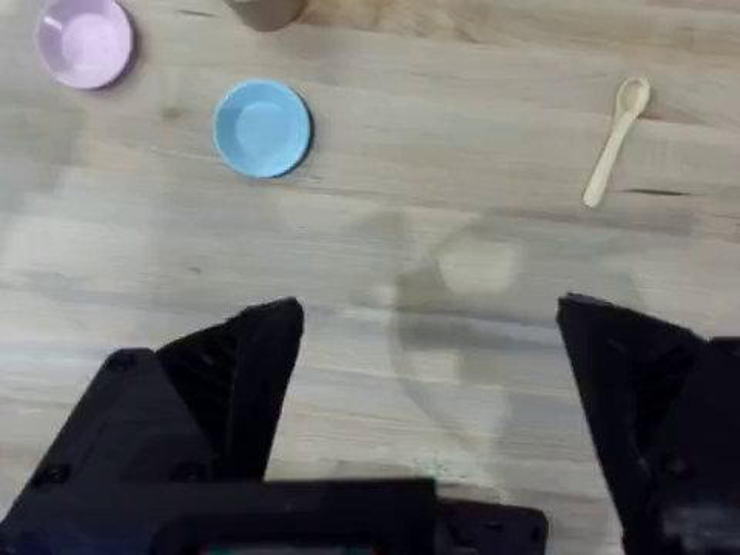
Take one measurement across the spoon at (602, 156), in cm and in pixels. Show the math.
Actual size ≈ 10.9 cm
Edge pixels: (582, 200), (641, 78)
Size in the image = √((641 − 582)² + (200 − 78)²) = 136 px
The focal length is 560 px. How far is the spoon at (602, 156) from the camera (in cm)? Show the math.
Distance = focal length × actual size / size in the image = 560 × 10.9 / 136 = 44.9 cm
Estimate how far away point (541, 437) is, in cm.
47.6
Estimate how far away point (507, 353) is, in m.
0.473
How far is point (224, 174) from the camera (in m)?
0.469
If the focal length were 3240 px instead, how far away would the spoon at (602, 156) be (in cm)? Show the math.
Distance = focal length × actual size / size in the image = 3240 × 10.9 / 136 = 259.7 cm
